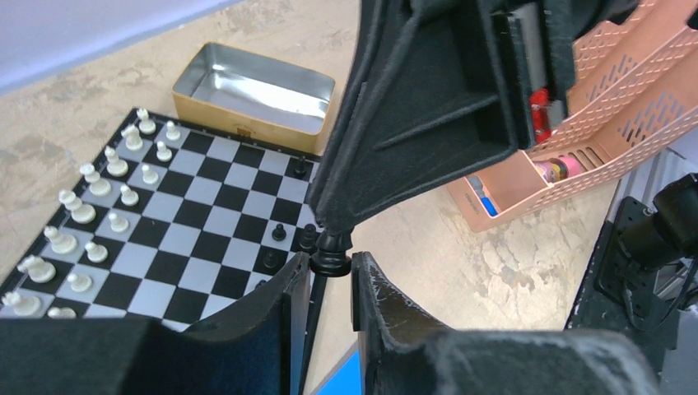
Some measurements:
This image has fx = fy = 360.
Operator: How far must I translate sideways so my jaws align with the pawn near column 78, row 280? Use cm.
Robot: 24.4 centimetres left
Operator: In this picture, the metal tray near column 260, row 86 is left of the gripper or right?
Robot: Left
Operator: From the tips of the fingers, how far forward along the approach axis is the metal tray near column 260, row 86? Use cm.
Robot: ~39.4 centimetres
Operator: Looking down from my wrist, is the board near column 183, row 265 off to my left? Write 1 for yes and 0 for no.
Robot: 1
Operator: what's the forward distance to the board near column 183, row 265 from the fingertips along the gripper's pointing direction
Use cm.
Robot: ~10.8 centimetres
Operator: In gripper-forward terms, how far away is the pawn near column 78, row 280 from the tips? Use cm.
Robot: ~8.1 centimetres
